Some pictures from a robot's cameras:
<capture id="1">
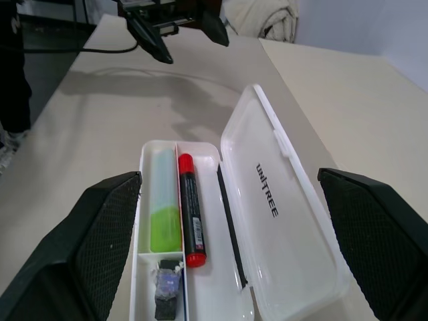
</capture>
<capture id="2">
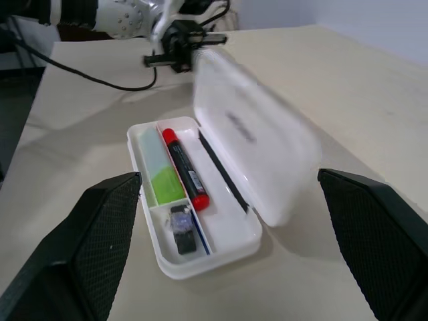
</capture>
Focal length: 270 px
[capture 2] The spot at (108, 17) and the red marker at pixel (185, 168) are 9.4 inches apart.
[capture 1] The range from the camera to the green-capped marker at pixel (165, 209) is 8.9 inches.
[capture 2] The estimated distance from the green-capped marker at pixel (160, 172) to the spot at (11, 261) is 5.3 inches.
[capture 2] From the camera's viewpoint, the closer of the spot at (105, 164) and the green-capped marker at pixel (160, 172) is the green-capped marker at pixel (160, 172).
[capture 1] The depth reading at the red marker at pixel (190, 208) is 9.2 inches.
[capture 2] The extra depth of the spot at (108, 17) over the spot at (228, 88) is 3.4 inches.
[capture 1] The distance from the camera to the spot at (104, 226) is 2.7 inches.
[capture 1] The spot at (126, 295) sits 7.7 inches from the camera.
